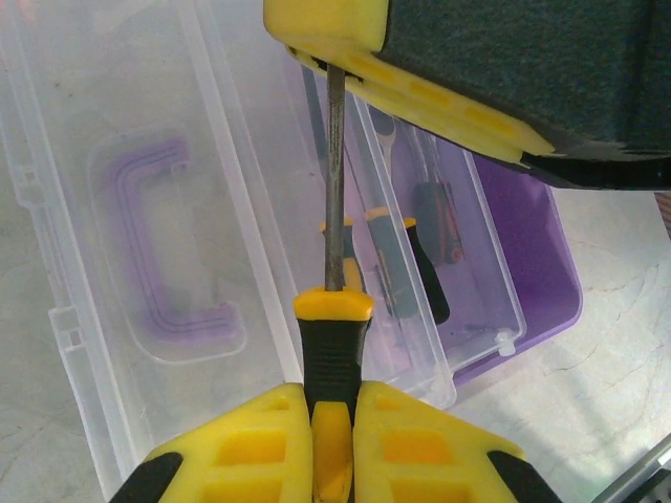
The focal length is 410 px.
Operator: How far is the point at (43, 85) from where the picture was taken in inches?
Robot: I'd estimate 9.7 in.
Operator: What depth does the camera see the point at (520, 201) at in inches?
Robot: Its depth is about 12.7 in.
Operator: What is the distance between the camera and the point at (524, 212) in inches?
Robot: That's 12.6 in.
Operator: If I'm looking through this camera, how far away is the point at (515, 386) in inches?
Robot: The depth is 13.8 in.
